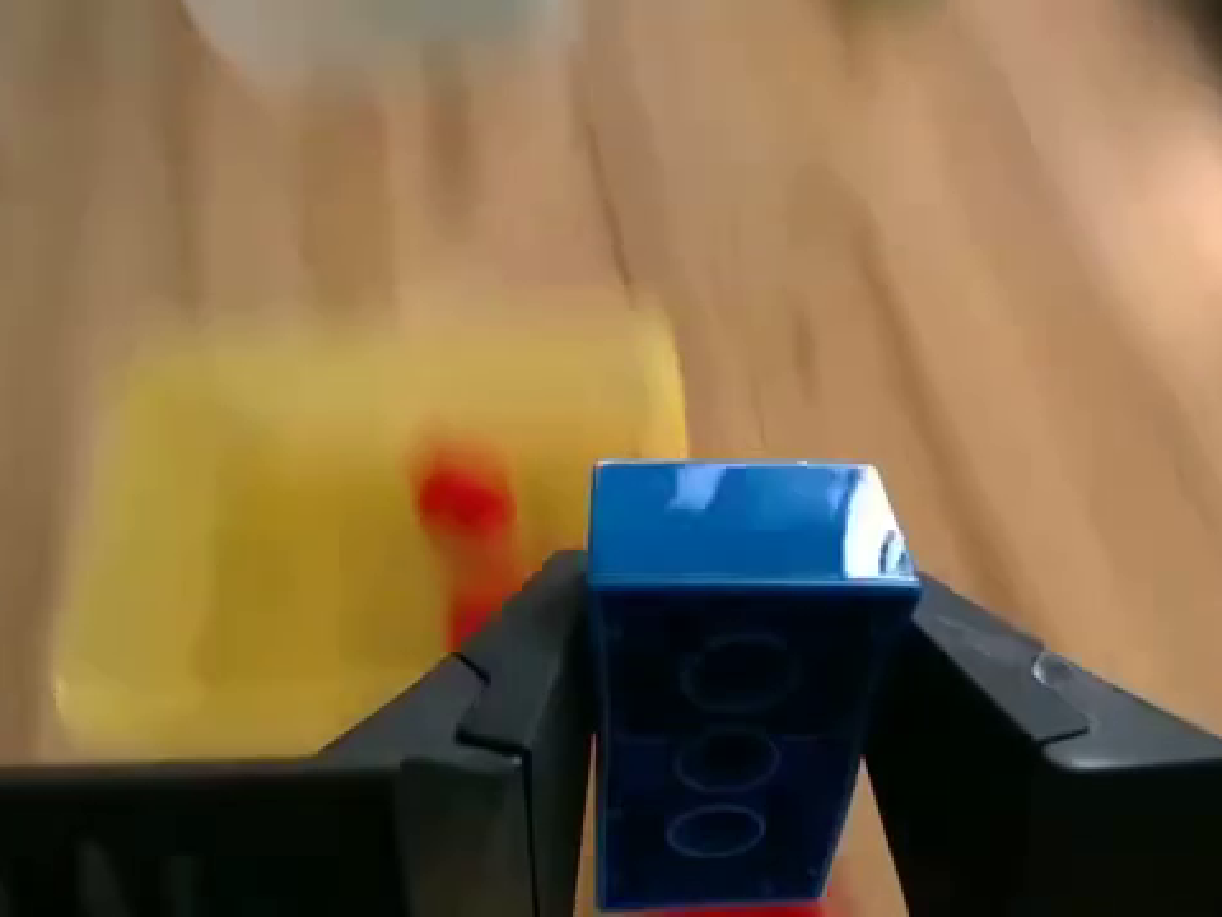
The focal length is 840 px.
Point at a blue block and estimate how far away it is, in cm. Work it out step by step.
Position in the image: (752, 564)
Edge pixels: (599, 686), (871, 686)
Size in pixels = 871 - 599 = 272 px
Physical size ≈ 2.7 cm
Depth = focal length * physical size / size in pixels = 840 * 2.7 / 272 = 8.3 cm
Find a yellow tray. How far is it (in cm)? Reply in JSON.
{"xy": [266, 576], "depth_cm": 30.9}
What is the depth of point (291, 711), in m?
0.288
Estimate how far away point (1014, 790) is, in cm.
6.6
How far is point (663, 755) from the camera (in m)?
0.088
